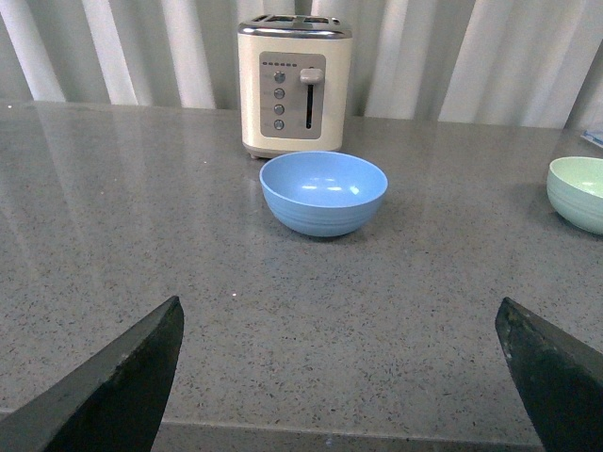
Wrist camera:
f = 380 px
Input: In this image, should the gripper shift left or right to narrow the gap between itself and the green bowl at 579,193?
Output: right
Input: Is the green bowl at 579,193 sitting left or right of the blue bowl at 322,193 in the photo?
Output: right
